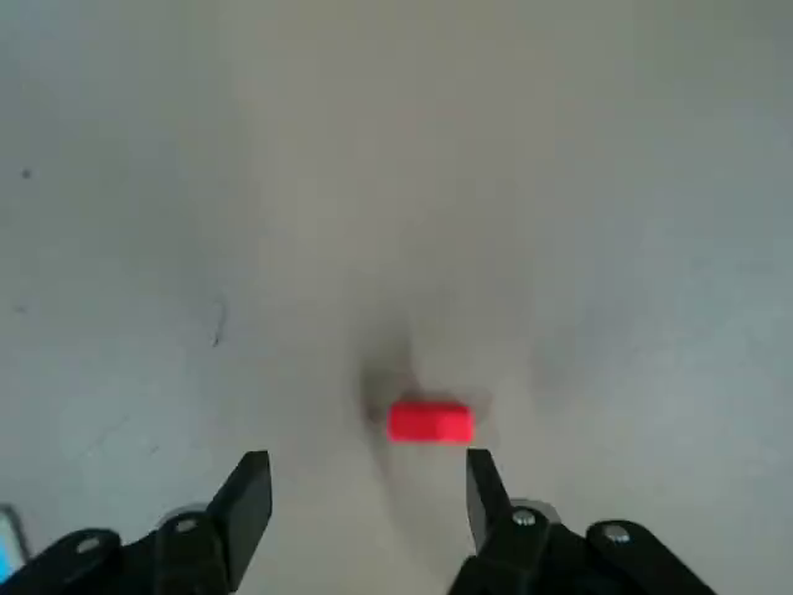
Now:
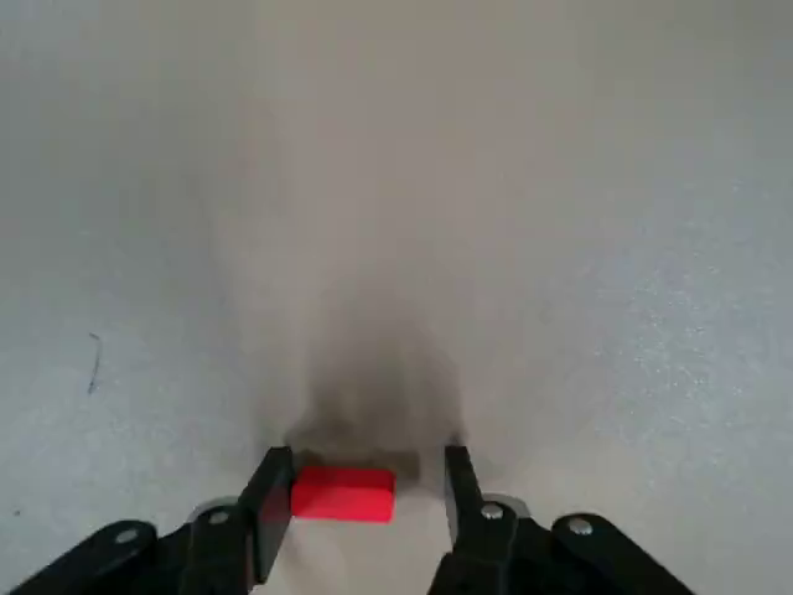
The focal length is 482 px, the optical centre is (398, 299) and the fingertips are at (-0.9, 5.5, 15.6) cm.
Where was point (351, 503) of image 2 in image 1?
[435, 431]
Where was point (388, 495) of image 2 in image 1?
[467, 423]
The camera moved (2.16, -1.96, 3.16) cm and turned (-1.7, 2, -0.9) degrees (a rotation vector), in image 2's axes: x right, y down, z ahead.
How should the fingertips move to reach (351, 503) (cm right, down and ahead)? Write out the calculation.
In image 1: (435, 431)
Lens distortion: small
Without the rotation = (435, 431) rotated by (1.7, -2, 0.9) degrees = (416, 416)
Shift in y = 416 - 503 = -87 px
Pixels from centre = 416 - 299 = 117 px
Depth = (focal length · move down - pixels from centre · move ahead) / shift = (482 · (-1.96) - 117 · 3.16) / (-87) = (-944.72 - 369.72) / (-87) = -1314.44 / (-87) = 15.1 cm
Right of the camera = (x - centre x) · depth / focal length = (351 - 398) · 15.1 / 482 = -1.5 cm
Down from the camera = (y - centre y) · depth / focal length = (503 - 299) · 15.1 / 482 = 6.4 cm
From the fingertips = (right, down, depth) - fingertips = (-1.5, 6.4, 15.1) - (-0.9, 5.5, 15.6) = (-0.6, 0.9, -0.5) cm
Would closing now pinch that exact spot? yes
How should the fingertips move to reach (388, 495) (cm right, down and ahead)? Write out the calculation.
In image 1: (467, 423)
Lens distortion: small
Without the rotation = (467, 423) rotated by (1.7, -2, 0.9) degrees = (448, 408)
Shift in y = 408 - 495 = -87 px
Pixels from centre = 408 - 299 = 109 px
Depth = (focal length · move down - pixels from centre · move ahead) / shift = (482 · (-1.96) - 109 · 3.16) / (-87) = (-944.72 - 344.44) / (-87) = -1289.16 / (-87) = 14.8 cm
Right of the camera = (x - centre x) · depth / focal length = (388 - 398) · 14.8 / 482 = -0.3 cm
Down from the camera = (y - centre y) · depth / focal length = (495 - 299) · 14.8 / 482 = 6.0 cm
From the fingertips = (right, down, depth) - fingertips = (-0.3, 6.0, 14.8) - (-0.9, 5.5, 15.6) = (0.6, 0.5, -0.8) cm
Would closing now pinch that exact spot? yes
